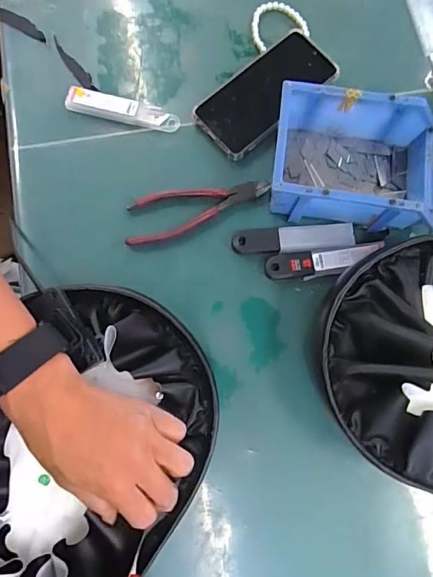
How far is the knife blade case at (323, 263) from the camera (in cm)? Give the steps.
Edge pixels: (266, 261), (382, 247)
Physical size across the view ~ 12.3 cm
Apparent size = sqrt((382 - 266)**2 + (261 - 247)**2) = 117 px
Focal length ~ 450 px
Depth = focal length * physical size / apparent size = 450 * 12.3 / 117 = 47.3 cm
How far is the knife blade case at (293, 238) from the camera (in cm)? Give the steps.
Edge pixels: (231, 242), (354, 235)
Physical size across the view ~ 13.0 cm
Apparent size = sqrt((354 - 231)**2 + (242 - 235)**2) = 123 px
Depth = focal length * physical size / apparent size = 450 * 13.0 / 123 = 47.6 cm
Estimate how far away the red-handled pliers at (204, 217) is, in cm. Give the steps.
Edge pixels: (129, 210), (270, 182)
Physical size across the view ~ 15.3 cm
Apparent size = sqrt((270 - 129)**2 + (210 - 182)**2) = 144 px
Depth = focal length * physical size / apparent size = 450 * 15.3 / 144 = 47.8 cm
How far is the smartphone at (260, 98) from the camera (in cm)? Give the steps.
Edge pixels: (210, 139), (316, 46)
Physical size across the view ~ 16.0 cm
Apparent size = sqrt((316 - 210)**2 + (139 - 46)**2) = 141 px
Depth = focal length * physical size / apparent size = 450 * 16.0 / 141 = 51.1 cm
